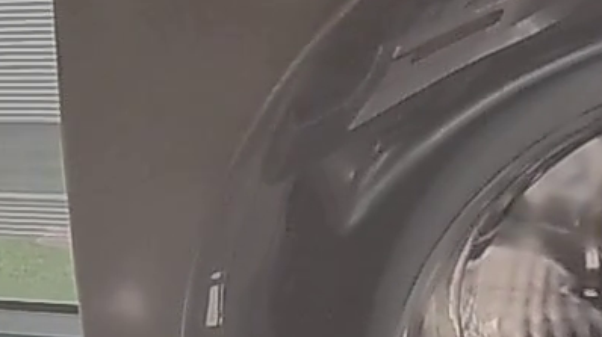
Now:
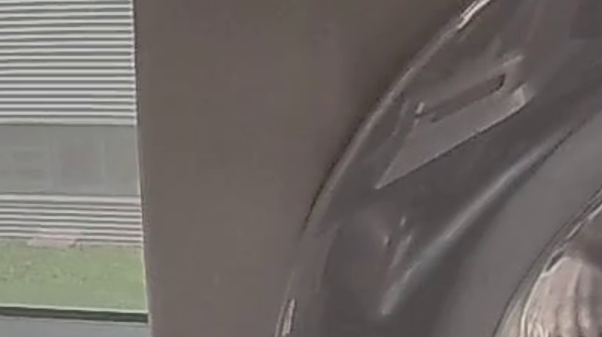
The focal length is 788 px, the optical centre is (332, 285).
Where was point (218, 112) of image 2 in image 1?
[137, 105]
